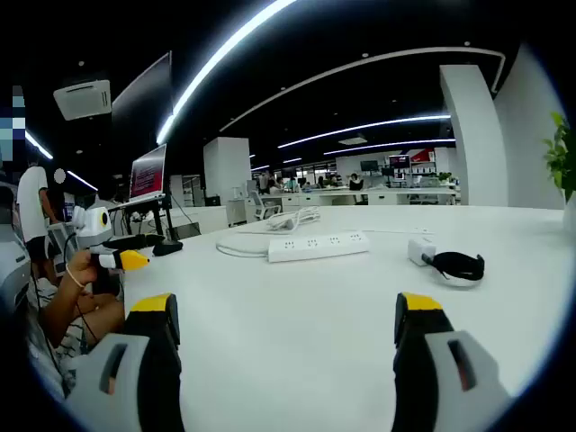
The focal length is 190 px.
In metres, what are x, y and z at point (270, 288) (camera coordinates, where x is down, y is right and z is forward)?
(0.114, -0.027, 0.282)

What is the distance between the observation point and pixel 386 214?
0.73 meters

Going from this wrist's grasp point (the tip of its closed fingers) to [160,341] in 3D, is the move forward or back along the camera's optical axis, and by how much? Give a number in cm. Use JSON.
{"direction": "back", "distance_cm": 7.4}

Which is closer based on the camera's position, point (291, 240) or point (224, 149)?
point (291, 240)

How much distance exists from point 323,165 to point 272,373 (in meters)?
5.46

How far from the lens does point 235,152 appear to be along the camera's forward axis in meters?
4.57

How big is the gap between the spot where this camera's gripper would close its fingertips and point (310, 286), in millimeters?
158

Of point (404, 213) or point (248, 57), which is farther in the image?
point (248, 57)

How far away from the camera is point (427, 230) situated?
43.3 cm

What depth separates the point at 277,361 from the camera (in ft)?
0.45

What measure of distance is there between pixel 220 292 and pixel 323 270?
17.8 centimetres

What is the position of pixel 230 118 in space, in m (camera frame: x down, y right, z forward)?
(-2.237, -1.307, 3.837)

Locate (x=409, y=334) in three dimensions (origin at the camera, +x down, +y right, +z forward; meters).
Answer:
(0.057, 0.059, 0.065)

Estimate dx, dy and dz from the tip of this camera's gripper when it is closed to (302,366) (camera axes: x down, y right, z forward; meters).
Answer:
(0.077, 0.002, 0.000)

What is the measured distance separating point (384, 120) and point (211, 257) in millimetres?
5089

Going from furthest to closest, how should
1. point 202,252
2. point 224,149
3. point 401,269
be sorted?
point 224,149, point 202,252, point 401,269

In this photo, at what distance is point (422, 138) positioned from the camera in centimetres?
413.4

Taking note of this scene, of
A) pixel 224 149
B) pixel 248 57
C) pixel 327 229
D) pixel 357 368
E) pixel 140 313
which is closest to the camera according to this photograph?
pixel 140 313

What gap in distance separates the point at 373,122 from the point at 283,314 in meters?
5.21

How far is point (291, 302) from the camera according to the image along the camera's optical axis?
0.776 feet

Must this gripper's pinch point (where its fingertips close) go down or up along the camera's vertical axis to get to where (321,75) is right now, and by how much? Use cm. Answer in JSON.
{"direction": "up", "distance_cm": 232.1}

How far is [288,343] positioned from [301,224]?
55.4cm

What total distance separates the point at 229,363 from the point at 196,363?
3.4cm

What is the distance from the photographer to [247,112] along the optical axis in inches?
143.43

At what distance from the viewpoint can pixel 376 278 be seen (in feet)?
0.86

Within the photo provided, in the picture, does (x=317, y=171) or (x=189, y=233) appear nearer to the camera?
(x=189, y=233)

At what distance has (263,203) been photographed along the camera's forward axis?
3547 millimetres
